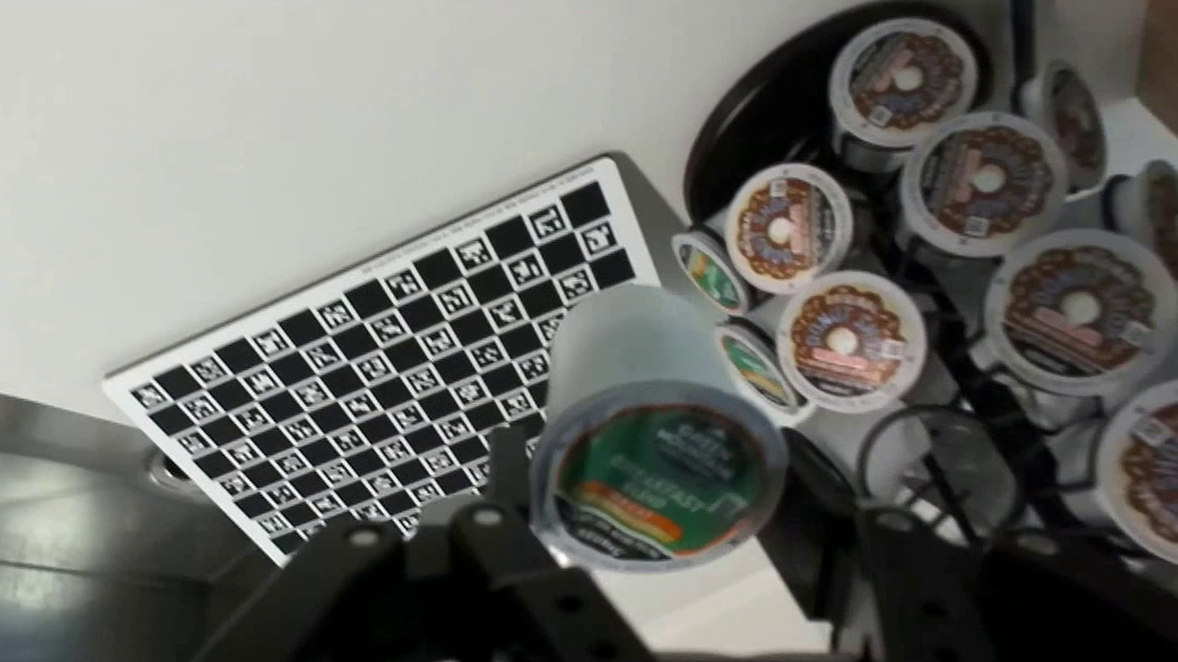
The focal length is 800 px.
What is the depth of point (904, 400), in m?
0.30
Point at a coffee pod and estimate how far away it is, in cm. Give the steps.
Position in the image: (852, 329)
Edge pixels: (791, 383), (912, 301)
Apparent span = sqrt((912 - 791)^2 + (383 - 301)^2) = 146 px
True span: about 4.9 cm
Depth = focal length * true span / apparent span = 800 * 4.9 / 146 = 26.8 cm
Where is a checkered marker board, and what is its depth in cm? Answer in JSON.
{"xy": [321, 408], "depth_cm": 44.8}
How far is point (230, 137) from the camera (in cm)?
33.3
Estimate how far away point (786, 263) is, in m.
0.31
